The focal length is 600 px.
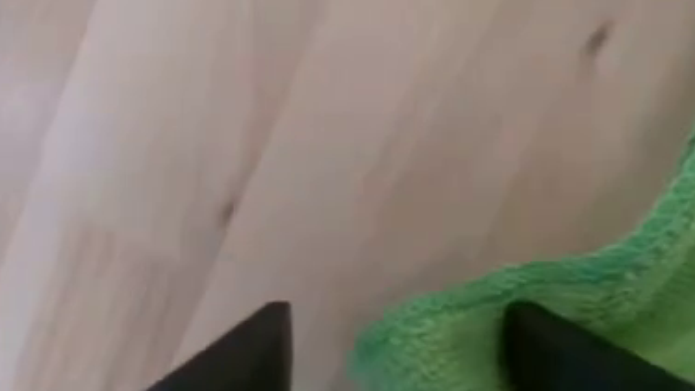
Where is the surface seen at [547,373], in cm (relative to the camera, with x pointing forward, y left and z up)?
(9.0, -3.0, -2.7)

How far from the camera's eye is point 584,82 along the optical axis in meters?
0.10

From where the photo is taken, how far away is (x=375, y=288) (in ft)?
0.34

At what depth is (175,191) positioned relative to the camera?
114 millimetres

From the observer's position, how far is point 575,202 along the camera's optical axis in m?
0.10

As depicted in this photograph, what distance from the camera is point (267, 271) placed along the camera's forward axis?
110 millimetres

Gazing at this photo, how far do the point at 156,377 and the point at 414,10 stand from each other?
0.08m

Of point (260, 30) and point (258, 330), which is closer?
point (258, 330)

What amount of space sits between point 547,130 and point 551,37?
15mm

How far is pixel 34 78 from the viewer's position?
0.400 ft

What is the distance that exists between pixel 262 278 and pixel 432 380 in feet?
0.12

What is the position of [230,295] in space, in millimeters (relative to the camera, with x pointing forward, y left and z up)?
(112, 22, -19)

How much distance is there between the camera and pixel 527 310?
99 mm

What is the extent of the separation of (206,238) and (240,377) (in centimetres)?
4.4

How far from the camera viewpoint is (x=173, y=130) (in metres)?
0.11

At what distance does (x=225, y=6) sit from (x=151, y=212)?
4.0cm

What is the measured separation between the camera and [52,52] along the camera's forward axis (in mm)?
121

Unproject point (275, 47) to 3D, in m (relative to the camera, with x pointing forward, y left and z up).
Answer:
(0.109, 0.013, 0.026)

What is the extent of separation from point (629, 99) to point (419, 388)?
5.7 centimetres
